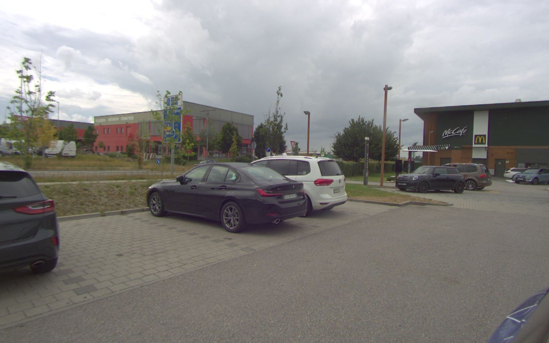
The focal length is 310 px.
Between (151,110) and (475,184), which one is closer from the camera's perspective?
(151,110)

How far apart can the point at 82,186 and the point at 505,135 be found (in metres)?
48.0

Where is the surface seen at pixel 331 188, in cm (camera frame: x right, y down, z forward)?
(153, 43, 842)

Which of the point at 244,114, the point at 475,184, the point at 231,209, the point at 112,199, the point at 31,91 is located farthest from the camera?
the point at 244,114

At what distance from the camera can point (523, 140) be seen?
4034cm

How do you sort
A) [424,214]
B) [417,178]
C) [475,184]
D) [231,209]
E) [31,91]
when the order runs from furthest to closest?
1. [475,184]
2. [417,178]
3. [31,91]
4. [424,214]
5. [231,209]

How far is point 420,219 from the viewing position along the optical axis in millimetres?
8213

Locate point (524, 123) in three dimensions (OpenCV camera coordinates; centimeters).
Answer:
(3191, -598, 4026)

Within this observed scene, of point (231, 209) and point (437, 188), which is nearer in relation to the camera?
point (231, 209)

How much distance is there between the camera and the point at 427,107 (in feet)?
146

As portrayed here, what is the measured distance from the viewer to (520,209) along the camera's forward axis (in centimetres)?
1075

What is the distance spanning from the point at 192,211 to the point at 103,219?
2222 mm

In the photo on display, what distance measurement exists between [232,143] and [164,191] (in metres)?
51.9

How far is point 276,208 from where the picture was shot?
6.22 metres

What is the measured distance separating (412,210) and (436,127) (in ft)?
135

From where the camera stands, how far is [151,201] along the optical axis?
27.6ft

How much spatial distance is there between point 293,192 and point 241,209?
1255mm

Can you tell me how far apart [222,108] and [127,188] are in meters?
55.5

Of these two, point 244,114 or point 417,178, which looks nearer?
point 417,178

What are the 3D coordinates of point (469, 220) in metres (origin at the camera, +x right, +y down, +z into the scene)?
(5.12, 1.23, 8.31)

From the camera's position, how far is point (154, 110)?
1395 cm

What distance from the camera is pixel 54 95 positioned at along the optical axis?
10387mm

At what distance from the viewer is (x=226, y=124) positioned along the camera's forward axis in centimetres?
6013
